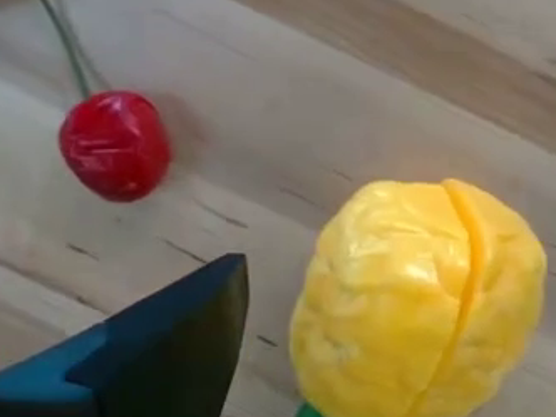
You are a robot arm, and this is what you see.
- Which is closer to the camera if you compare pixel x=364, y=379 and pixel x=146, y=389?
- Pixel x=146, y=389 is nearer the lens.
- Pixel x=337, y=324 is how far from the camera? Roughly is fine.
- 9 centimeters or so.
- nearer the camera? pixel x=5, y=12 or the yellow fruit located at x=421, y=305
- the yellow fruit located at x=421, y=305
